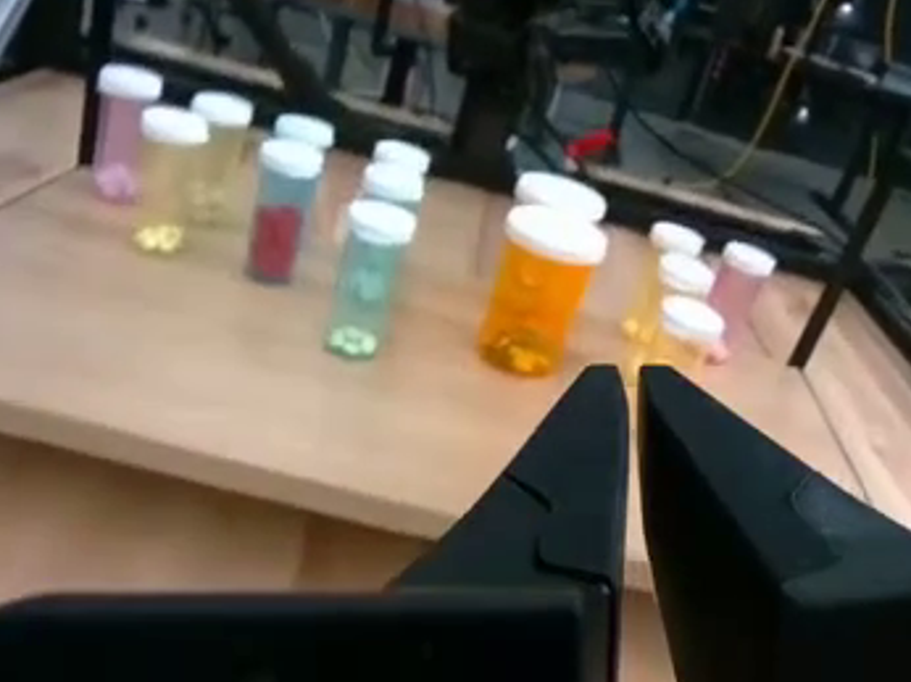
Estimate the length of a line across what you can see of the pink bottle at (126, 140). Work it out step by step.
True size ~ 6.6 cm
Opposite edges: (123, 202), (131, 68)
Apparent size = sqrt((131 - 123)**2 + (202 - 68)**2) = 134 px
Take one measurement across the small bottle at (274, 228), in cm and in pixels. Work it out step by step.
True size ~ 6.7 cm
Opposite edges: (261, 281), (295, 143)
Apparent size = sqrt((295 - 261)**2 + (281 - 143)**2) = 142 px
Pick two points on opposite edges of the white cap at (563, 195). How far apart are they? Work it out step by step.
True size ~ 4.8 cm
Opposite edges: (518, 184), (607, 207)
Apparent size = sqrt((607 - 518)**2 + (207 - 184)**2) = 92 px
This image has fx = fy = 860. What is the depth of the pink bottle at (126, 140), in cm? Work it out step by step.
Distance from the camera = focal length * true size / apparent size = 860 * 6.6 / 134 = 42.4 cm
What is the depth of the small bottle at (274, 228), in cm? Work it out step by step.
Distance from the camera = focal length * true size / apparent size = 860 * 6.7 / 142 = 40.6 cm
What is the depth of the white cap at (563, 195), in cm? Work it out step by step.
Distance from the camera = focal length * true size / apparent size = 860 * 4.8 / 92 = 44.9 cm
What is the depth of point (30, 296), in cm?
33.2
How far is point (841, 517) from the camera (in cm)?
6.7
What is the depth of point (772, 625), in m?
0.060
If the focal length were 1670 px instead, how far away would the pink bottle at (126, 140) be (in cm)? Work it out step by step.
Distance from the camera = focal length * true size / apparent size = 1670 * 6.6 / 134 = 82.3 cm
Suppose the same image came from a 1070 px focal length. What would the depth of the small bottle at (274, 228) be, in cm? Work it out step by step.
Distance from the camera = focal length * true size / apparent size = 1070 * 6.7 / 142 = 50.5 cm
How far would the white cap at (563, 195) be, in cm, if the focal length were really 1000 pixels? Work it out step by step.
Distance from the camera = focal length * true size / apparent size = 1000 * 4.8 / 92 = 52.2 cm
